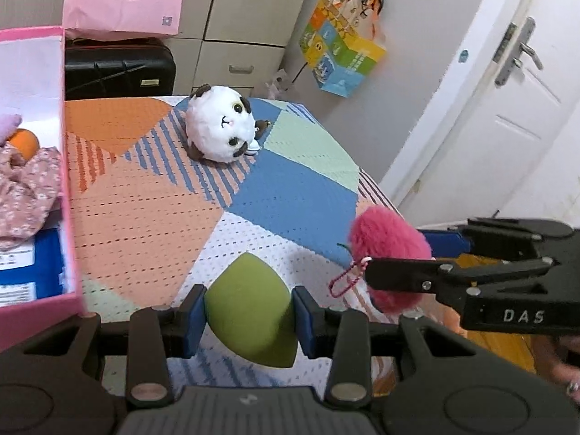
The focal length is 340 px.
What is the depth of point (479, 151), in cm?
88.2
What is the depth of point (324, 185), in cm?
37.8
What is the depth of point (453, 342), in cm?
7.6
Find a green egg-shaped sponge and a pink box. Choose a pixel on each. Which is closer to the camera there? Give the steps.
Green egg-shaped sponge: at (248, 306), depth ≈ 13.8 cm
Pink box: at (10, 71), depth ≈ 25.6 cm
Comparison: 13.8 < 25.6
Closer: green egg-shaped sponge
